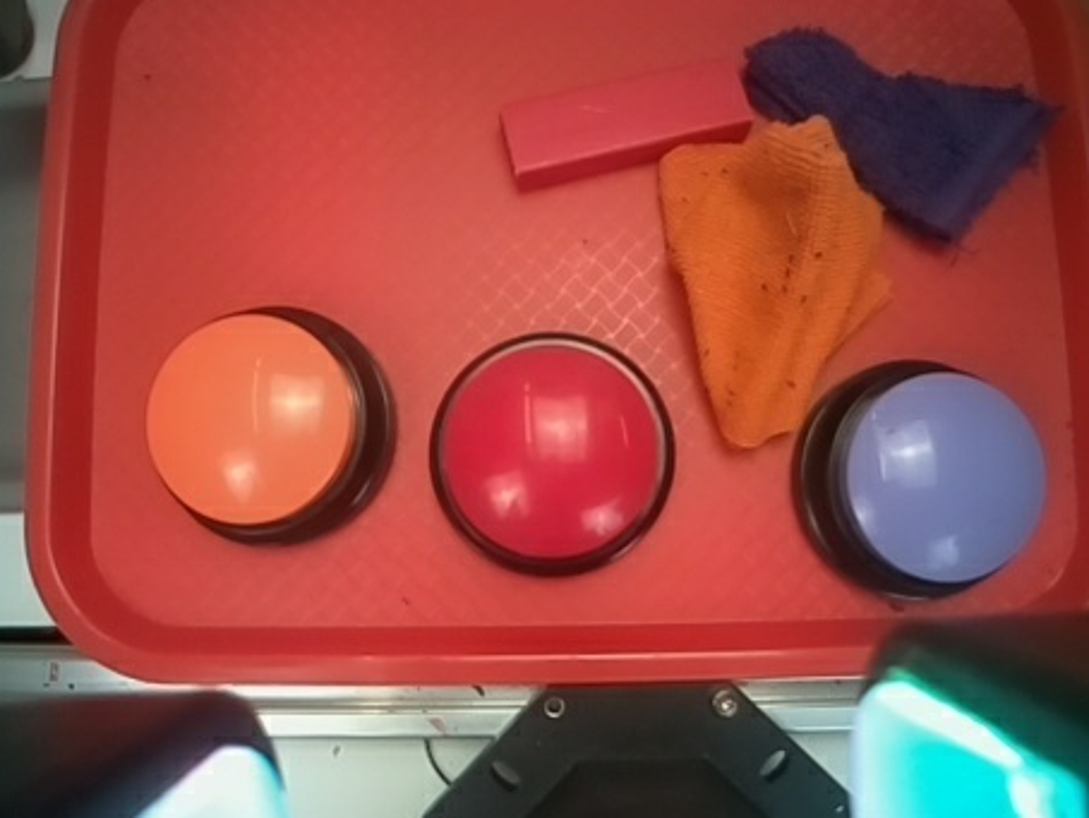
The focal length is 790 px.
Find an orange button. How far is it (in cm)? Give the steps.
Position in the image: (257, 423)
Endpoints: (177, 347), (325, 495)
Apparent size = √((325 - 177)² + (495 - 347)²) = 209 px
Real size ≈ 7.2 cm
Depth = focal length · real size / apparent size = 790 · 7.2 / 209 = 27.2 cm
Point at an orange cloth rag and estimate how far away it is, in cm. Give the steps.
Position in the image: (773, 231)
Endpoints: (749, 140), (816, 380)
Apparent size = √((816 - 749)² + (380 - 140)²) = 249 px
Real size ≈ 8.4 cm
Depth = focal length · real size / apparent size = 790 · 8.4 / 249 = 26.7 cm
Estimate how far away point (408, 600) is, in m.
0.292
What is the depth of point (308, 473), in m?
0.266
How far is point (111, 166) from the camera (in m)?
0.302
